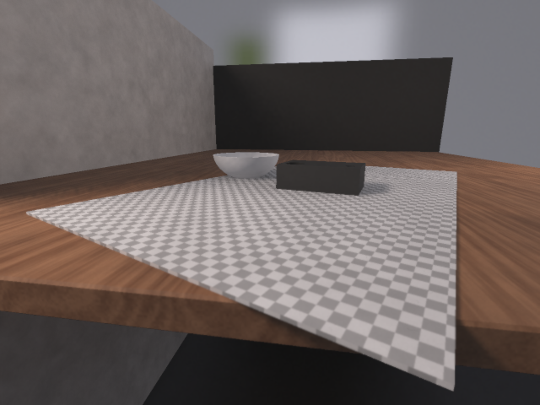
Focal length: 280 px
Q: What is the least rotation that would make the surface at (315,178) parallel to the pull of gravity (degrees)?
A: 0
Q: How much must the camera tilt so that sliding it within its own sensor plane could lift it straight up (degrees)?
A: 14
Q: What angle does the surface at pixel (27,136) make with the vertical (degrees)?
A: 0
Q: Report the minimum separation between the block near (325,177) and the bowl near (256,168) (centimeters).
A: 4.1
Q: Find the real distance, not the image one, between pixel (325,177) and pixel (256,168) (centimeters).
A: 15.2
